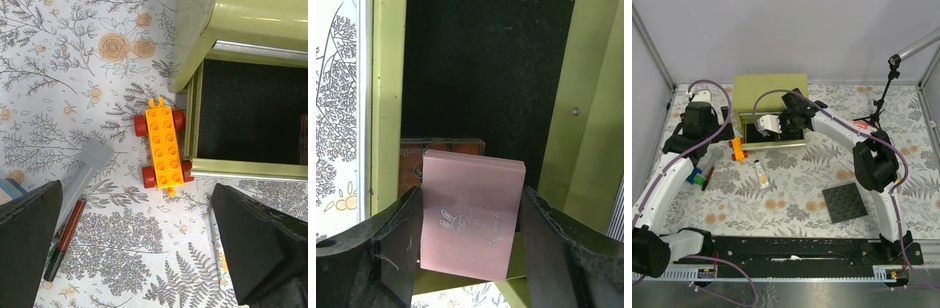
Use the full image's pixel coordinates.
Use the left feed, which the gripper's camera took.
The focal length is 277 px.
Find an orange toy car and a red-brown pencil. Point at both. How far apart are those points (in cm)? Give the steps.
Orange toy car: at (163, 147), depth ≈ 32.6 cm
Red-brown pencil: at (65, 237), depth ≈ 33.0 cm
Difference across the image ≈ 15.8 cm
Depth difference = 33.0 - 32.6 = 0.4 cm
Total distance = √(difference across the image² + depth difference²) = √(15.8² + 0.4²) = 15.8 cm
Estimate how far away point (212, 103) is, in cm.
34.3
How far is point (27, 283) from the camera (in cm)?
10.8
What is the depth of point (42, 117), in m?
0.350
